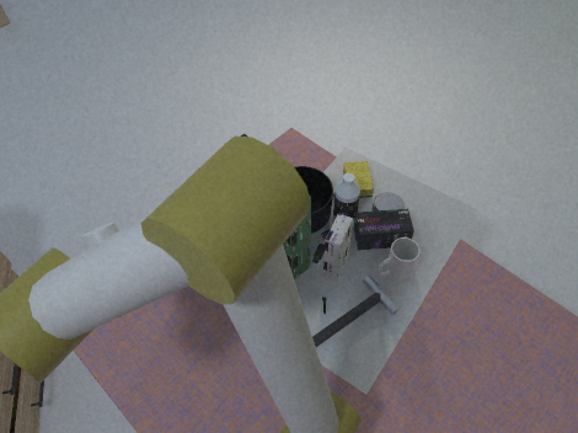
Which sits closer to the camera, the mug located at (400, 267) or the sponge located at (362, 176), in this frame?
Between the mug located at (400, 267) and the sponge located at (362, 176), the one more in the foreground is the mug.
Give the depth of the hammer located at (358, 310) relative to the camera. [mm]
The camera is separated from the hammer located at (358, 310) by 1184 mm.
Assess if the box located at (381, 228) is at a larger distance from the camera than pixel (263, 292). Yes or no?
yes
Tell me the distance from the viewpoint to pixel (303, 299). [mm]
Pixel (303, 299) lies at roughly 1233 mm from the camera.
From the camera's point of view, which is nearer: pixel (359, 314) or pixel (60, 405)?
Of pixel (60, 405) and pixel (359, 314), the one nearer the lens is pixel (359, 314).
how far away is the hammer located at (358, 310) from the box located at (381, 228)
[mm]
A straight line from the box located at (381, 228) to the hammer located at (358, 310) would be 224 mm long.
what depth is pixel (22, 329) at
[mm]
In camera coordinates, pixel (22, 329) has a depth of 544 mm.
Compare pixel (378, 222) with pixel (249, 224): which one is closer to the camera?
In the depth comparison of pixel (378, 222) and pixel (249, 224), the closer one is pixel (249, 224).
